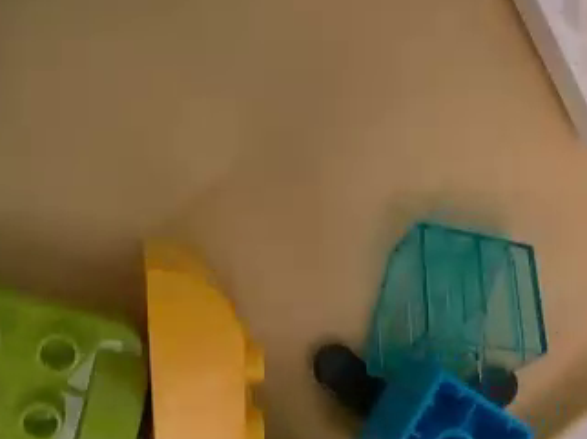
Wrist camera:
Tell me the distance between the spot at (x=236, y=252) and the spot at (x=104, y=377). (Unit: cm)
Around 4.6 centimetres
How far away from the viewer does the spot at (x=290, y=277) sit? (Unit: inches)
Around 7.1 inches
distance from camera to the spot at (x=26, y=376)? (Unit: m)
Around 0.143 metres
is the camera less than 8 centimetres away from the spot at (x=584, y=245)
No
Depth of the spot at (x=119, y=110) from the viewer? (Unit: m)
Around 0.165 metres
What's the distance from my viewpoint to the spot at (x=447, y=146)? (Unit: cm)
Around 18.2 centimetres
